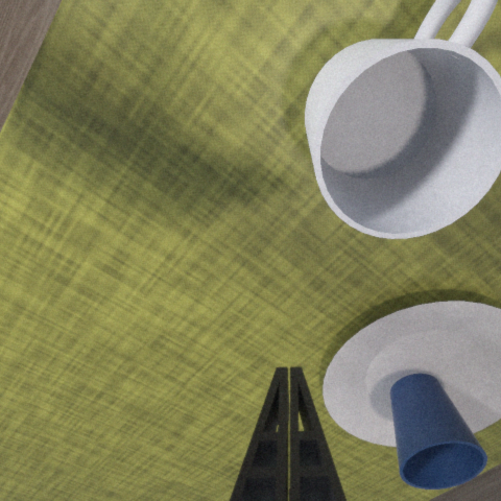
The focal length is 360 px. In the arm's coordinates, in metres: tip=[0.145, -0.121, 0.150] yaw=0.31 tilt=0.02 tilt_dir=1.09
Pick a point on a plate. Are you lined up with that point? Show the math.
Plate: at (439, 348)
Where the gripper would land: (287, 200)
Offset right in the picture ≈ 0.141 m
Offset up in the picture ≈ -0.152 m
Picture right, in the arm's axes = (cos(yaw), sin(yaw)) = (cos(0.31), sin(0.31)) = (0.952, 0.305)
Picture up, in the arm's axes = (-sin(yaw), cos(yaw)) = (-0.305, 0.952)
Move = offset right × picture right + offset up × picture up = 0.141 × (0.952, 0.305) + (-0.152) × (-0.305, 0.952) = (0.181, -0.102) m
New position = tip + move = (0.145, -0.121) + (0.181, -0.102) = (0.326, -0.223) m
Distance to move = √(0.181² + (-0.102)²) = 0.208 m
Lined up (within 0.02 m)? 0.208 ≥ 0.02, so no
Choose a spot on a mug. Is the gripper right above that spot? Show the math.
Mug: at (409, 127)
Where the gripper would land: (287, 200)
Offset right in the picture ≈ 0.082 m
Offset up in the picture ≈ 0.052 m
Picture right, in the arm's axes = (cos(yaw), sin(yaw)) = (cos(0.31), sin(0.31)) = (0.952, 0.305)
Picture up, in the arm's axes = (-sin(yaw), cos(yaw)) = (-0.305, 0.952)
Move = offset right × picture right + offset up × picture up = 0.082 × (0.952, 0.305) + 0.052 × (-0.305, 0.952) = (0.062, 0.075) m
New position = tip + move = (0.145, -0.121) + (0.062, 0.075) = (0.207, -0.046) m
Distance to move = √(0.062² + 0.075²) = 0.097 m
Lined up (within 0.02 m)? 0.097 ≥ 0.02, so no
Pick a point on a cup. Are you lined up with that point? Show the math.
Cup: at (429, 427)
Where the gripper would land: (287, 200)
Offset right in the picture ≈ 0.115 m
Offset up in the picture ≈ -0.179 m
Picture right, in the arm's axes = (cos(yaw), sin(yaw)) = (cos(0.31), sin(0.31)) = (0.952, 0.305)
Picture up, in the arm's axes = (-sin(yaw), cos(yaw)) = (-0.305, 0.952)
Move = offset right × picture right + offset up × picture up = 0.115 × (0.952, 0.305) + (-0.179) × (-0.305, 0.952) = (0.164, -0.135) m
New position = tip + move = (0.145, -0.121) + (0.164, -0.135) = (0.309, -0.256) m
Distance to move = √(0.164² + (-0.135)²) = 0.212 m
Lined up (within 0.02 m)? 0.212 ≥ 0.02, so no
